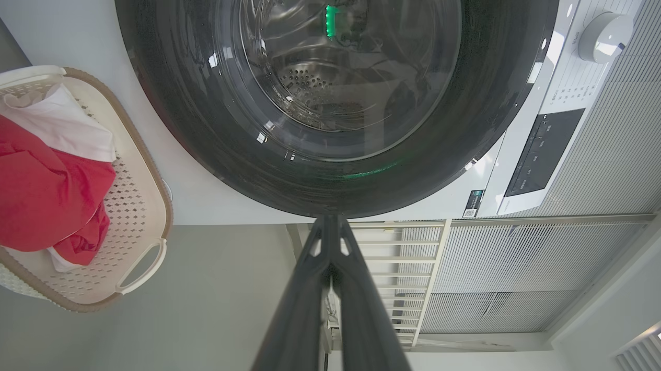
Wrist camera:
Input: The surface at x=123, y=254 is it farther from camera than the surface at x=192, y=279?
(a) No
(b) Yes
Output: (a)
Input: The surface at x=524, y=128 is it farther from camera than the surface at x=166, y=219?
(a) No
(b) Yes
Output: (a)
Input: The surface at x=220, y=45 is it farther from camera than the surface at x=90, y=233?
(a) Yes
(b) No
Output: (b)
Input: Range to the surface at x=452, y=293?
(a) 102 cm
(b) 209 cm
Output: (b)
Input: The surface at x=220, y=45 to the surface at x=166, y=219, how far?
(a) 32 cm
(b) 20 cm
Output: (a)
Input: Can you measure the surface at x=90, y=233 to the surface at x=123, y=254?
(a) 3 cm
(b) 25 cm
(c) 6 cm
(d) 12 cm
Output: (c)
